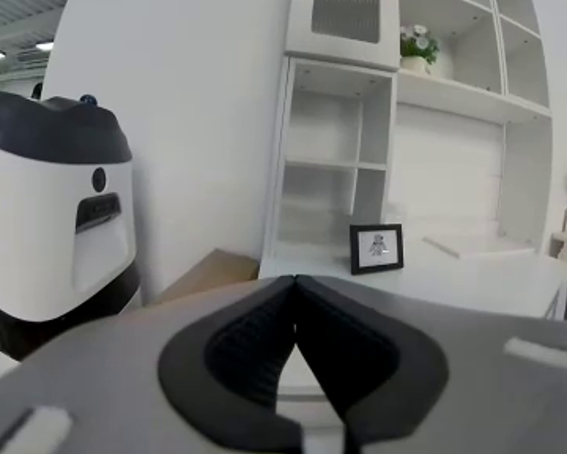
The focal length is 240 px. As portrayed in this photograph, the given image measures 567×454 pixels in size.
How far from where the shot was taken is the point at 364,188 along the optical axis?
685 millimetres

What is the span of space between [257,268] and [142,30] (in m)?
0.971

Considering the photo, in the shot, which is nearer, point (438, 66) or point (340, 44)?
point (340, 44)

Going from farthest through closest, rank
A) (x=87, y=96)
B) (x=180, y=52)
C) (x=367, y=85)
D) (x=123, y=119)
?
(x=123, y=119)
(x=180, y=52)
(x=367, y=85)
(x=87, y=96)

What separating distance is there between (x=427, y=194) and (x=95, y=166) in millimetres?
1030

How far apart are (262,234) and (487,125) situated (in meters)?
1.025

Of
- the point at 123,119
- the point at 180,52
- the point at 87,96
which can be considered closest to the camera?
the point at 87,96

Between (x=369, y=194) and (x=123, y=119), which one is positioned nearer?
(x=369, y=194)

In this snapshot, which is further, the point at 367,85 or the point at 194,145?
the point at 194,145

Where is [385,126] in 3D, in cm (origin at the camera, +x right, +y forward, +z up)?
(26.6, 54.3, 25.0)

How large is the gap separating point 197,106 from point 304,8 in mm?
474

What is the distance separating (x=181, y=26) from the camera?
0.627 meters

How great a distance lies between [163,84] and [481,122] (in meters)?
1.274

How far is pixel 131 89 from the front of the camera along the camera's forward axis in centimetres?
69.6

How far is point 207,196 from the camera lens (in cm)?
79.8

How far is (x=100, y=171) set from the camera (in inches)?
17.68

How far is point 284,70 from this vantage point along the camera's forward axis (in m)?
0.483

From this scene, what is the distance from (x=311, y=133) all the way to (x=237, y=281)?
0.517m

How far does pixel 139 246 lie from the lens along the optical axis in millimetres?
859

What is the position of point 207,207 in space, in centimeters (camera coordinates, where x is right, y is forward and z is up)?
(-26.4, 80.9, 6.2)

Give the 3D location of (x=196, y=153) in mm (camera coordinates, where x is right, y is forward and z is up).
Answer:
(-302, 759, 239)

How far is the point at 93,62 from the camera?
2.175 feet

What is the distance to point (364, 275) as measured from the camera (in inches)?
21.38
